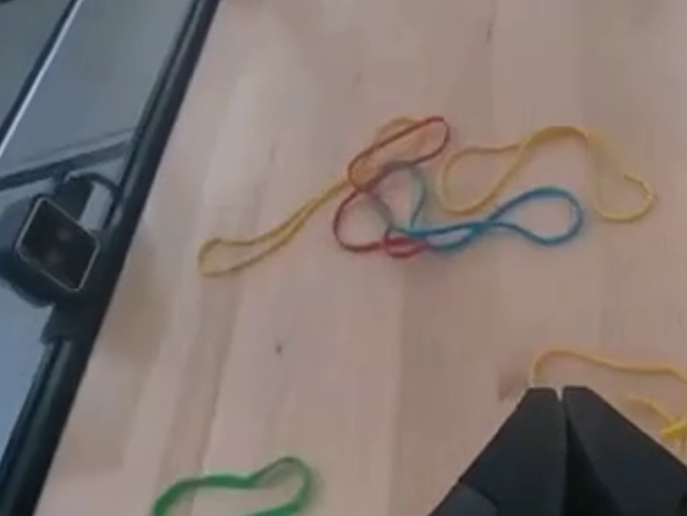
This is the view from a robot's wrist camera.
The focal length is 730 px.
Question: Not the pixel distance, the real one: how far is the spot at pixel <602, 316> from the spot at pixel <86, 102>? Measure in cm.
Answer: approximately 256.2 centimetres

Question: Say which is more distant from the camera: the spot at pixel <667, 508> or the spot at pixel <388, 30>.
Answer: the spot at pixel <388, 30>

Question: Looking at this photo, what's the depth of the spot at pixel <201, 456>? Measure in cm.
Answer: approximately 34.2 centimetres

Question: how far away is the spot at pixel <19, 107> from the camera in this shot
Measure in cm.
Answer: approximately 282.2 centimetres

Question: how about the spot at pixel <602, 316>, is it farther than 12 centimetres from the camera
(Y/N)
Answer: Y

Question: How far away does the spot at pixel <618, 289> sit from the point where this was shot? Measure in cm.
Answer: approximately 29.6 centimetres

Question: Work out how far the spot at pixel <667, 508> is from the spot at pixel <19, 107>. Measure in cm.
Answer: approximately 303.1 centimetres

